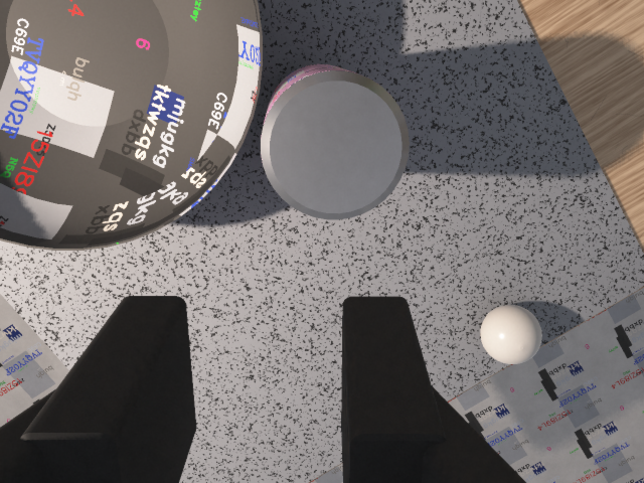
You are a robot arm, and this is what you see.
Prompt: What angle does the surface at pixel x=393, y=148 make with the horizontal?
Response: 0°.

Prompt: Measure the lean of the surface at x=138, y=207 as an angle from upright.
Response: 35°.

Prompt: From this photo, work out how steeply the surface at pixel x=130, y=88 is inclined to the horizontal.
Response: 0°.

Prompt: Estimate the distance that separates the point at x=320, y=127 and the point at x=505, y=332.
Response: 20.9 centimetres.

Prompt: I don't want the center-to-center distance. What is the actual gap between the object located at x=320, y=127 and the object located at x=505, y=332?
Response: 13.8 centimetres.

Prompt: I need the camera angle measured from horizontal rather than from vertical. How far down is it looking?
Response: 72°.

